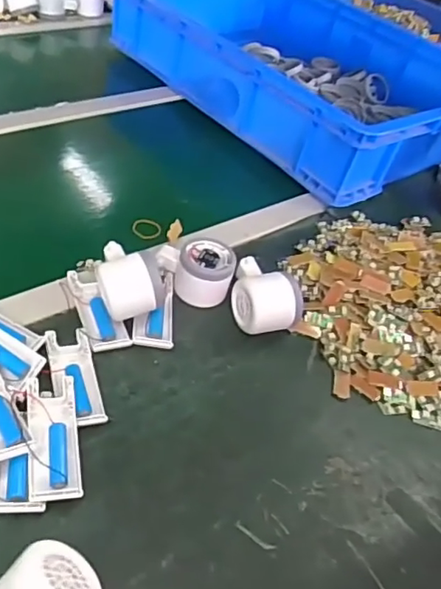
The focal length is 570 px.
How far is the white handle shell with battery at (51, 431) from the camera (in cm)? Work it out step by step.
Edges: (54, 377), (66, 499)
Actual size ~ 9.9 cm
Size in pixels = sqrt((66 - 54)**2 + (499 - 377)**2) = 123 px
Distance from the camera = focal length * actual size / size in pixels = 570 * 9.9 / 123 = 45.9 cm
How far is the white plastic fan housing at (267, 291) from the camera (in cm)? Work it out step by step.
Edges: (252, 256), (252, 335)
Actual size ~ 8.2 cm
Size in pixels = 335 - 256 = 79 px
Distance from the camera = focal length * actual size / size in pixels = 570 * 8.2 / 79 = 59.2 cm
